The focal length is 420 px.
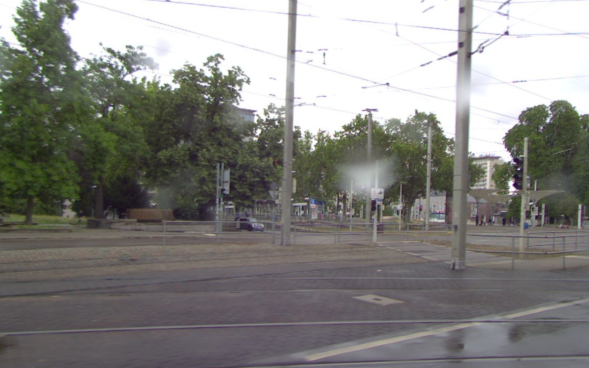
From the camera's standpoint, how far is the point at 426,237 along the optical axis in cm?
2386

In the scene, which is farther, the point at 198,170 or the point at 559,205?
the point at 559,205

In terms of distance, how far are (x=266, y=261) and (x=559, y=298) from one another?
7222 millimetres

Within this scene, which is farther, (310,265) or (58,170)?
(58,170)

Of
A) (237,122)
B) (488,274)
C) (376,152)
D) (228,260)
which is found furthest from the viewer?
(376,152)

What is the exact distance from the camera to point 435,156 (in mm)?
54300

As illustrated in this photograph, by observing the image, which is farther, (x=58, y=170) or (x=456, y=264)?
(x=58, y=170)

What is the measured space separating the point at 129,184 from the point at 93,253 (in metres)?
23.3

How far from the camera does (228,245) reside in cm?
1644

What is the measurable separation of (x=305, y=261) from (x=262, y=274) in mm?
2627

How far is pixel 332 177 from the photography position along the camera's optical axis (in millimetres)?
57188

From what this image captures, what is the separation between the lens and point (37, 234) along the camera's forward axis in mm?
18906

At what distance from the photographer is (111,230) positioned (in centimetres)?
2210

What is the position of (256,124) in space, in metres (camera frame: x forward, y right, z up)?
(37.85, -3.39, 5.02)

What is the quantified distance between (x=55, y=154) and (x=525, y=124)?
8150 cm

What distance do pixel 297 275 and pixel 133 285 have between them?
11.8ft

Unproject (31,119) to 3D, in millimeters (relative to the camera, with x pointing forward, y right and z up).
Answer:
(22184, -13799, 3255)

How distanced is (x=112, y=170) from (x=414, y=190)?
37645mm

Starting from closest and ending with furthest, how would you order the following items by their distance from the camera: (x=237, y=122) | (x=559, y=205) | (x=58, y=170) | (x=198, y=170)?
(x=58, y=170), (x=198, y=170), (x=237, y=122), (x=559, y=205)

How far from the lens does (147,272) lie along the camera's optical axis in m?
9.66

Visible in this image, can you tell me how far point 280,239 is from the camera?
1815cm

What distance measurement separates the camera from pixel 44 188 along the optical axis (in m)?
22.8

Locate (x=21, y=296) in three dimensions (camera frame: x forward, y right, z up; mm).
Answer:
(7013, -4647, -1830)
